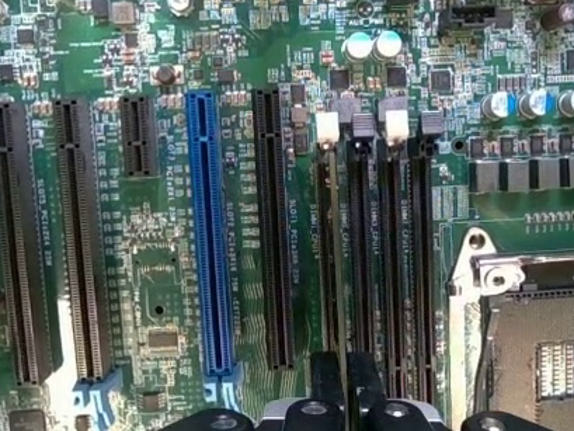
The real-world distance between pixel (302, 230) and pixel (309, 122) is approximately 3.6 centimeters.
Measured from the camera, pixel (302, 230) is 18.5 centimeters away.
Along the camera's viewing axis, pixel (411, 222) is 18.3 centimeters out.
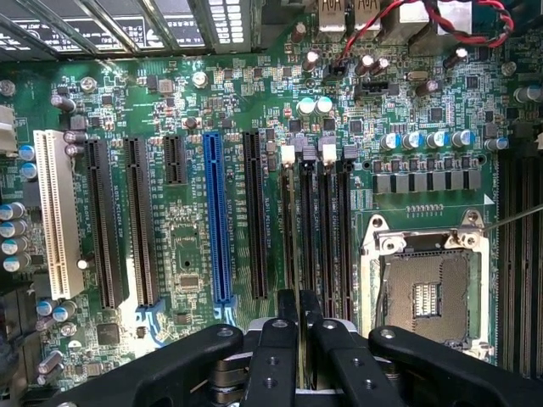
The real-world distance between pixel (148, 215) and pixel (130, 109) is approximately 5.8 centimeters.
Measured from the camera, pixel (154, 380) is 8.1 centimeters away.
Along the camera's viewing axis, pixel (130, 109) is 17.8 centimeters out.
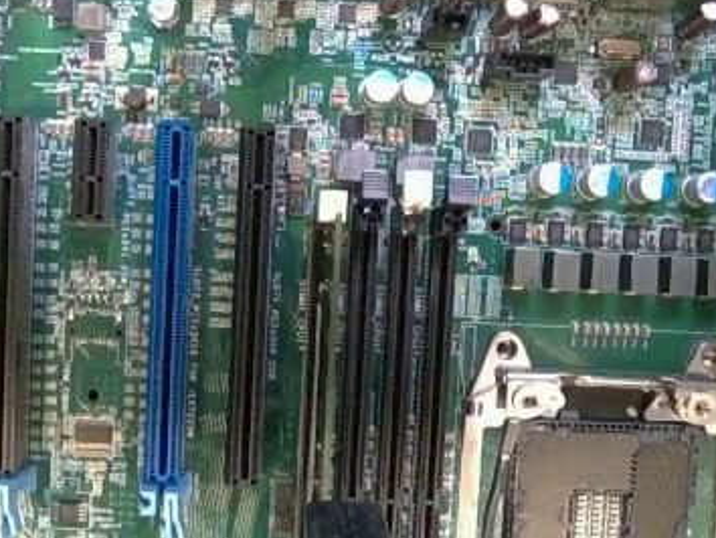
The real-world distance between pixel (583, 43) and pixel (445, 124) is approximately 4.2 centimeters.
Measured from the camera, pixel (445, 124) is 21.2 centimeters away.
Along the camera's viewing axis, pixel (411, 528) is 20.9 centimeters out.
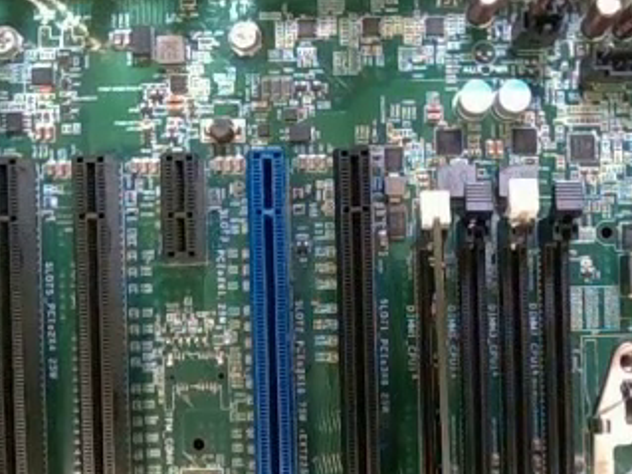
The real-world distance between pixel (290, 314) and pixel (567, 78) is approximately 9.1 centimeters.
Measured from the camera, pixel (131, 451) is 19.3 centimeters away.
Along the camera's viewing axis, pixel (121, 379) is 19.1 centimeters out.
